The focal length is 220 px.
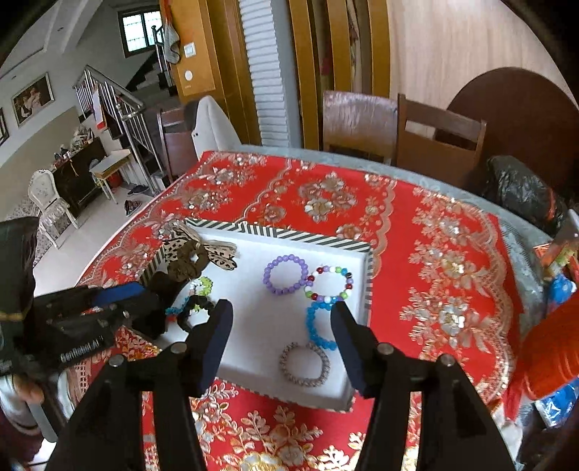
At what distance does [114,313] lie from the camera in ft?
0.447

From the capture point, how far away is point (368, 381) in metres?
0.067

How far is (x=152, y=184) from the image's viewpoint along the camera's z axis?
2.072 m

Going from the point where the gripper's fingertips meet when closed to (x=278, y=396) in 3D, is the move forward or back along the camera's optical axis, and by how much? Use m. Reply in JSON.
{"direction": "forward", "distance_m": 0.080}

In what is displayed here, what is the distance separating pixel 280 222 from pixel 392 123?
0.715 m

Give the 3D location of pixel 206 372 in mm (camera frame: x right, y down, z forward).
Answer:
(-30, 50, 76)

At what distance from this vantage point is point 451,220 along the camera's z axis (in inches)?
14.20

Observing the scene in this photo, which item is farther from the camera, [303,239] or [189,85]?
[189,85]

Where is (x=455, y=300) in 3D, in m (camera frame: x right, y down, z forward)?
(0.267, 0.080, 0.251)

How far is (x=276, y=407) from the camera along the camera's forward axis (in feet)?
0.665

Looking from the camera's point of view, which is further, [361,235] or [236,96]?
[236,96]

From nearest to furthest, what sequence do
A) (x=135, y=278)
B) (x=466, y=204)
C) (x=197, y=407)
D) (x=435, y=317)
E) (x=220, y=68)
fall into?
(x=197, y=407) < (x=435, y=317) < (x=135, y=278) < (x=466, y=204) < (x=220, y=68)

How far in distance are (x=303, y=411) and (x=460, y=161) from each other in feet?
3.129

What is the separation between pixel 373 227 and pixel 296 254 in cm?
15.2

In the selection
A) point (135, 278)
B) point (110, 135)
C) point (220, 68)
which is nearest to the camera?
point (135, 278)

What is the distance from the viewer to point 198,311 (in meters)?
0.294

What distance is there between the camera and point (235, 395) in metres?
0.215

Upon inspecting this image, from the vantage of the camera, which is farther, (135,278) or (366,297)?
(135,278)

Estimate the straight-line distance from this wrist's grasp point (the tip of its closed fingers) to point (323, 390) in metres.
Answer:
0.153

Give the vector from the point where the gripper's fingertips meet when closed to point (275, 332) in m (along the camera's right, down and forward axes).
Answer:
(-0.006, 0.069, 0.136)

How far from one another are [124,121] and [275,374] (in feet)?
7.905

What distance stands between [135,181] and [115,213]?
590mm

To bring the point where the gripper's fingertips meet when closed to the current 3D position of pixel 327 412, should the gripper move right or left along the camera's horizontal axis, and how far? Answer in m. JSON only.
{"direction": "right", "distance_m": 0.052}

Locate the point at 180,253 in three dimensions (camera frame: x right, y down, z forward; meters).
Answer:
(-0.161, 0.008, 0.336)

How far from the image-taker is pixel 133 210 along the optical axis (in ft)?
6.369

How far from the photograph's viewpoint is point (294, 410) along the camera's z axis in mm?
198

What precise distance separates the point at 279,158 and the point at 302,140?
808 millimetres
